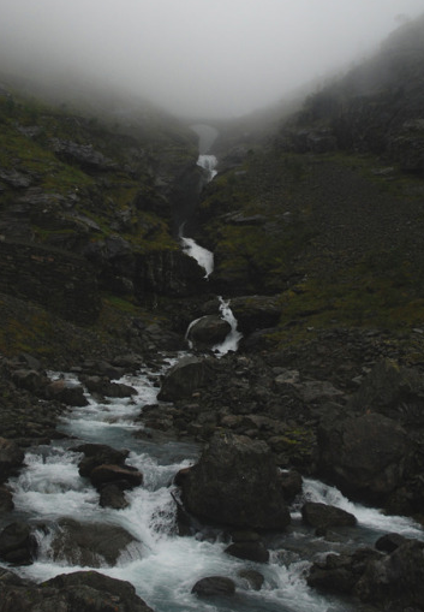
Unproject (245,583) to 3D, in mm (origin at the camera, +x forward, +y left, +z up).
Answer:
(9843, -634, -5272)

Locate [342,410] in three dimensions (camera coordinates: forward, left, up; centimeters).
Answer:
(1861, -481, -381)

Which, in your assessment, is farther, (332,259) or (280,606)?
(332,259)

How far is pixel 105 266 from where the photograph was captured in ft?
140

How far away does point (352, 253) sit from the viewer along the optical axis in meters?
48.1

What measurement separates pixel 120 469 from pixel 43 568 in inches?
150

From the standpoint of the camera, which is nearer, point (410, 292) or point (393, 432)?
point (393, 432)

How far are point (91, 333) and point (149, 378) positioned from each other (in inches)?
228

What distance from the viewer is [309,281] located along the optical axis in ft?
144

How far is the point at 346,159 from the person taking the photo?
77225 millimetres

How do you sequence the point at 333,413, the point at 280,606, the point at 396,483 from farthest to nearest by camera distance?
the point at 333,413
the point at 396,483
the point at 280,606

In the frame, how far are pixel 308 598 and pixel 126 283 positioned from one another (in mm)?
35939

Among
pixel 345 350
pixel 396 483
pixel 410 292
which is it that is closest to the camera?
pixel 396 483

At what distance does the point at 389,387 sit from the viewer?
17.9m

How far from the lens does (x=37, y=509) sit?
10.6 meters

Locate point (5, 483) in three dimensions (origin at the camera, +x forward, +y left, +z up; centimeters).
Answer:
(1121, 461, -394)

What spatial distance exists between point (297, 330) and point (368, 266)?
14.1 metres

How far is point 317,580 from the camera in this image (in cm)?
985

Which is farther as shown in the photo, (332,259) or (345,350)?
(332,259)

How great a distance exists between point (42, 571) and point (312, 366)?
19785 mm

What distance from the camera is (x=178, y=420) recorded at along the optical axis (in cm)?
1862

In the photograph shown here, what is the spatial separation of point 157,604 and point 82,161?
65.4 m

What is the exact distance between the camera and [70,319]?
3010cm
